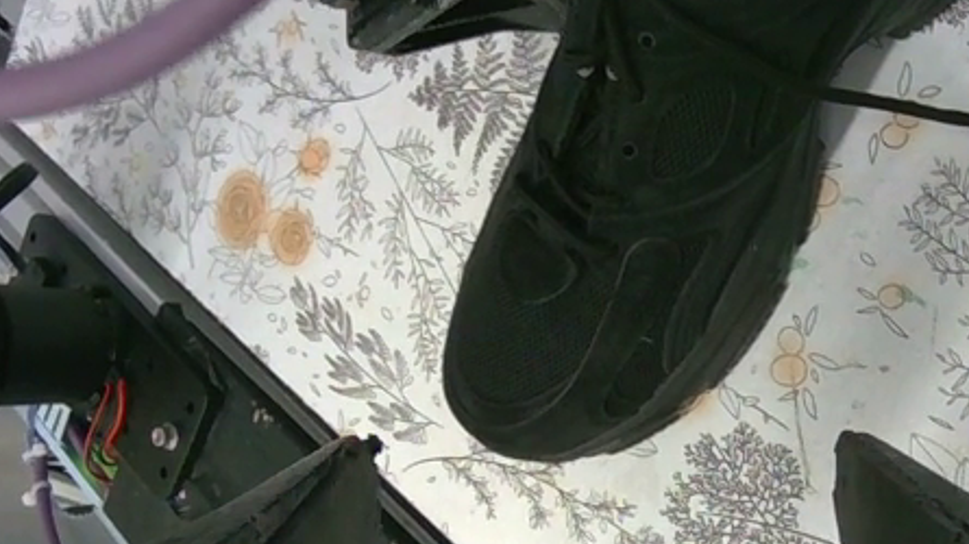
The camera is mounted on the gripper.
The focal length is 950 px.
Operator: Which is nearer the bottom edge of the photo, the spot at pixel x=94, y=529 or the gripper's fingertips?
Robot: The spot at pixel x=94, y=529
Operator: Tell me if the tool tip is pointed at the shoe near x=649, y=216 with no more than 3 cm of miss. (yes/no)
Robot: No
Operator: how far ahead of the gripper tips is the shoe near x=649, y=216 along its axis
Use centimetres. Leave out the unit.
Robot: 11.5
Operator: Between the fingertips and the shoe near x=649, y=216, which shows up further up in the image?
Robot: The shoe near x=649, y=216
